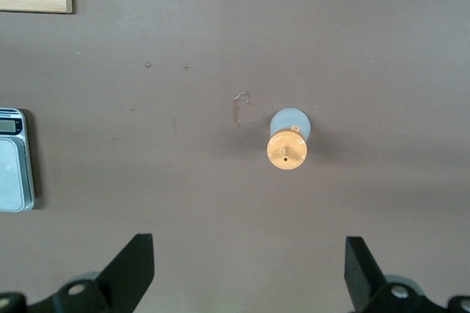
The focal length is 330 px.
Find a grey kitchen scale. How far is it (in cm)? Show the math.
Position in the image: (15, 172)
Edges: (17, 109), (17, 211)
Size in the image = 211 − 109 = 102 px
Actual size ≈ 19.5 cm
Depth = focal length × actual size ÷ size in the image = 330 × 19.5 ÷ 102 = 63.1 cm
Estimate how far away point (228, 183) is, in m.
0.618
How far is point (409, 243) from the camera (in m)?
0.615
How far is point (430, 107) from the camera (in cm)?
56.5
